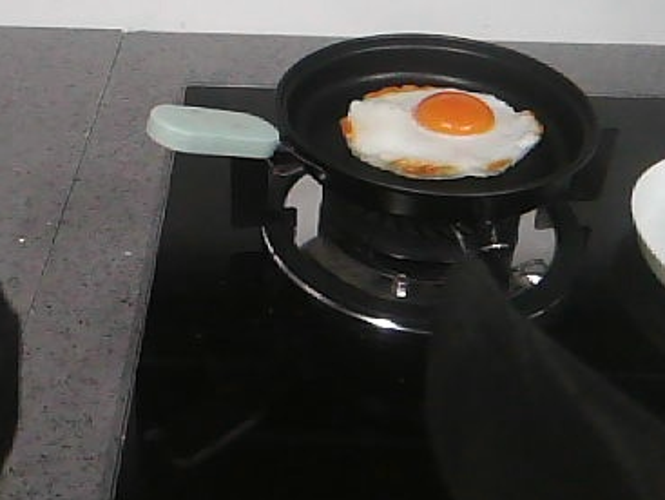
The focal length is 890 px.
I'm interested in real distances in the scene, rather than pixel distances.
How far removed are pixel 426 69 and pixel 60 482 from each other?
306 mm

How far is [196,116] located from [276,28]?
356mm

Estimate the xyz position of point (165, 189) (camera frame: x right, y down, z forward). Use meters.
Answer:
(-0.103, -0.037, 0.546)

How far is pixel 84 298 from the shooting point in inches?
18.33

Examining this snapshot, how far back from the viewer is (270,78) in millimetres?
667

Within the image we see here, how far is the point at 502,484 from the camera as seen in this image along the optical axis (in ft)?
0.348

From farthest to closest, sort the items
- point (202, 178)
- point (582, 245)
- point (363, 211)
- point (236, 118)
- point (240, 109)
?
1. point (240, 109)
2. point (202, 178)
3. point (582, 245)
4. point (363, 211)
5. point (236, 118)

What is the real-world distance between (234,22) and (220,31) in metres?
0.015

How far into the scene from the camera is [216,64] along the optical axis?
0.680 meters

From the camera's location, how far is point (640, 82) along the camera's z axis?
0.695 m

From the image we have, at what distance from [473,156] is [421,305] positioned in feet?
0.262

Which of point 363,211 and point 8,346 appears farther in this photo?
point 363,211

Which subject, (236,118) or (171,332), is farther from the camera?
(171,332)

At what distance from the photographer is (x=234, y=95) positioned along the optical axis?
64.1 centimetres

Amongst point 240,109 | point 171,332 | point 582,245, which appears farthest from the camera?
point 240,109

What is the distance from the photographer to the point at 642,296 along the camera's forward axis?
0.495 meters

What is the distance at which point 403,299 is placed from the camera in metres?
0.463

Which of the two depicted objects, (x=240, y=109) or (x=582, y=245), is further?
(x=240, y=109)

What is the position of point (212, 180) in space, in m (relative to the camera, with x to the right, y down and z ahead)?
(-0.075, -0.043, 0.555)

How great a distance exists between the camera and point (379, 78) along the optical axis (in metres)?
0.527

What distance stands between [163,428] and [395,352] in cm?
11.8

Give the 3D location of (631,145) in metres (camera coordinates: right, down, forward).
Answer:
(0.199, -0.071, 0.619)

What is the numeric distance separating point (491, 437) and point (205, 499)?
11.29 inches
